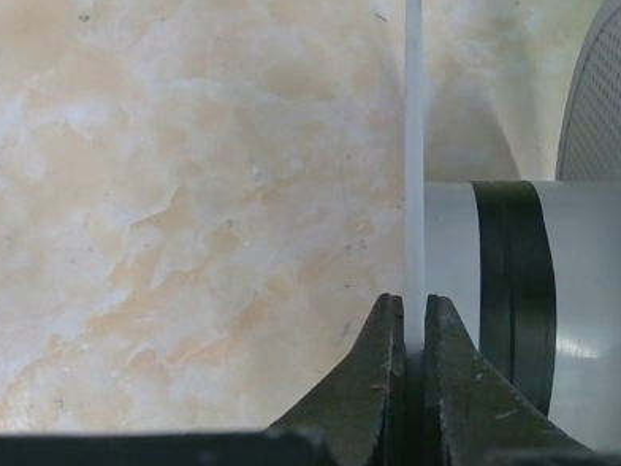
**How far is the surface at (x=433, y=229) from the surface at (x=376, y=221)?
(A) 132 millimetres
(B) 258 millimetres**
A

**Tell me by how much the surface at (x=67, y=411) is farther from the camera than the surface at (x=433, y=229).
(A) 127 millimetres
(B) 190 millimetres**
A

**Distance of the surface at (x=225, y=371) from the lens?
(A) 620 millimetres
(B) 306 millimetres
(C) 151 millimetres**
B

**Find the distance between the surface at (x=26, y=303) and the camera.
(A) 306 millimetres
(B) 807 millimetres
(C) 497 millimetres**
A

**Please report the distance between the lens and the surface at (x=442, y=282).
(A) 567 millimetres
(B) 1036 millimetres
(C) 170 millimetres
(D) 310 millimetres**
C

